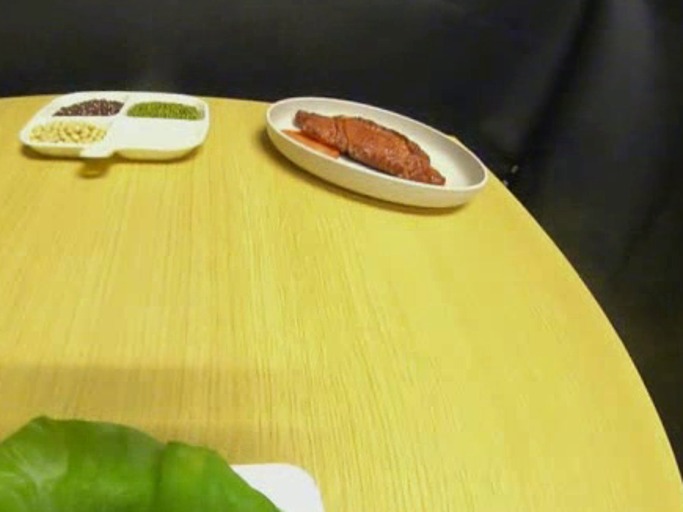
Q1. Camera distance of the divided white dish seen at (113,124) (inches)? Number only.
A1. 16.7

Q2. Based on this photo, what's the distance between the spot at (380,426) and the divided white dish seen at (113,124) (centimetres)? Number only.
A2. 36.6

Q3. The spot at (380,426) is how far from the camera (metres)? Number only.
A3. 0.238

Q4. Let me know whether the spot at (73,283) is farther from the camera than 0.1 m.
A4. yes

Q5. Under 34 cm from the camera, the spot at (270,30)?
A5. no

